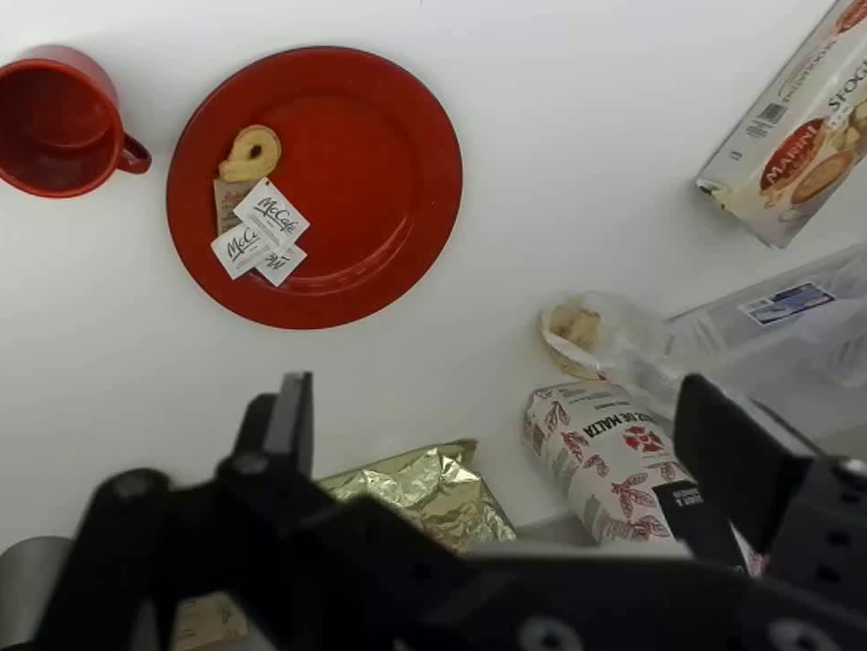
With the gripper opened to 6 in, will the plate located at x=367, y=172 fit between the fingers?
no
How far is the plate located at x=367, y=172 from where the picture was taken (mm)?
567
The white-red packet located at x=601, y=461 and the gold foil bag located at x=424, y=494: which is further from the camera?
gold foil bag
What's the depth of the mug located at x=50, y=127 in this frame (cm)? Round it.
48
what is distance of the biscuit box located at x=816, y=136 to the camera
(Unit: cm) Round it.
56
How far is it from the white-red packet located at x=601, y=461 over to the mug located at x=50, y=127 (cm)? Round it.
55
